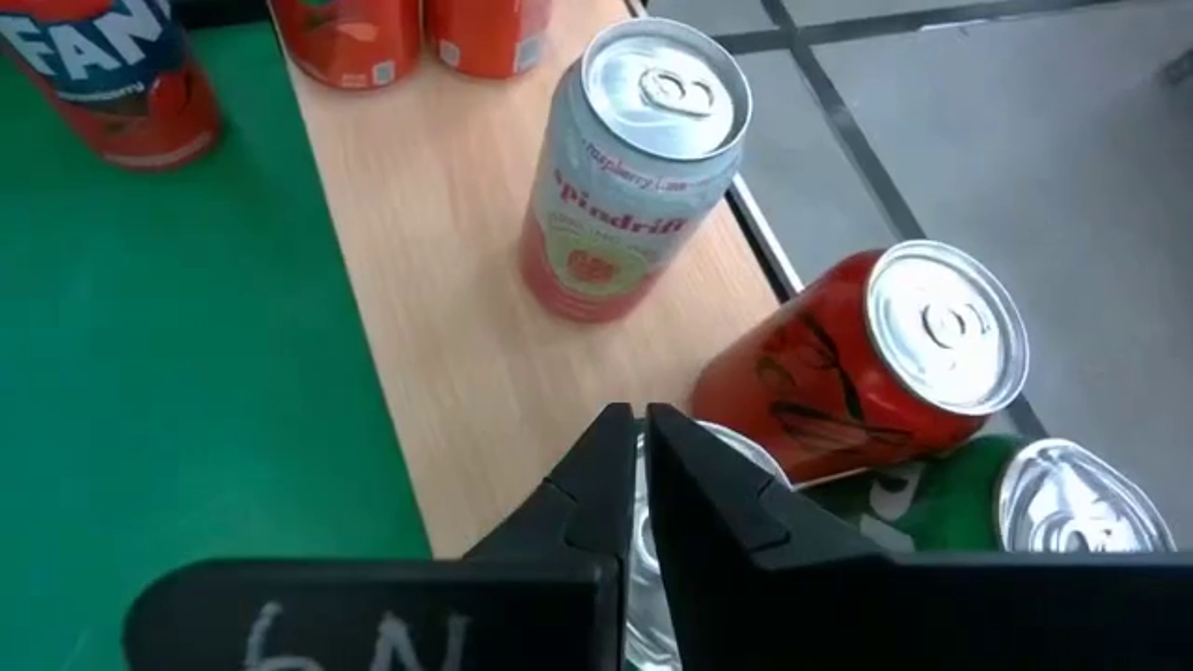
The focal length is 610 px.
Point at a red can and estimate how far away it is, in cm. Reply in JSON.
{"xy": [867, 379], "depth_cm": 17.1}
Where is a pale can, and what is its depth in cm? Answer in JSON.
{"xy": [647, 122], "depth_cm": 17.8}
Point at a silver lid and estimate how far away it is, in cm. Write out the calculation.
Position in the image: (942, 315)
Edge pixels: (884, 256), (1009, 399)
Span in the image = sqrt((1009 - 884)**2 + (399 - 256)**2) = 190 px
True span ~ 5.3 cm
Distance from the camera = focal length * true span / span in the image = 610 * 5.3 / 190 = 17.0 cm
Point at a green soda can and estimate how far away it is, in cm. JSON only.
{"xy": [1016, 494], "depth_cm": 15.7}
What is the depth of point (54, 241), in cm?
28.5
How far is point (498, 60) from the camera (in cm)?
30.4
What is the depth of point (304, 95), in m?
0.292
